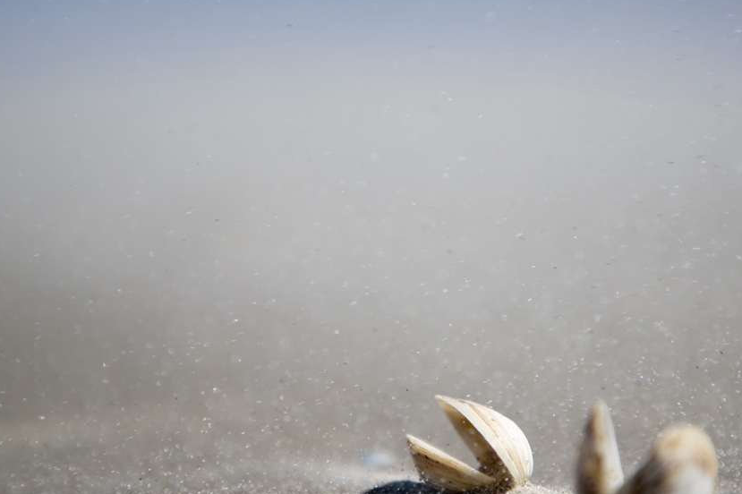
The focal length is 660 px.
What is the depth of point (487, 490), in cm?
23.3
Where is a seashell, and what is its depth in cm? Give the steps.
Position in the image: (650, 483)
Edges: (576, 481), (717, 471)
Size in pixels = √((717 − 576)² + (481 − 471)²) = 141 px
Real size ≈ 3.7 cm
Depth = focal length × real size ÷ size in pixels = 660 × 3.7 ÷ 141 = 17.3 cm
